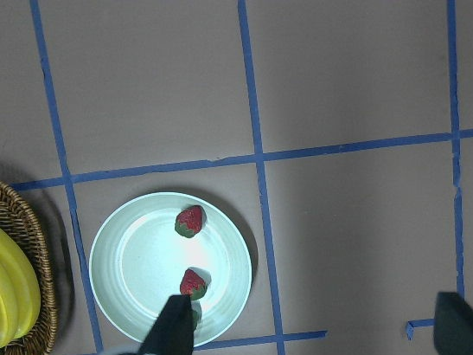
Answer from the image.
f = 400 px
[request] Do I correct left or right to get aligned with the plate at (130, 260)?
[reply] Left.
[request] How far forward of the tool tip is the plate, along the tool axis (cm)? Round it.
[reply] 33 centimetres.
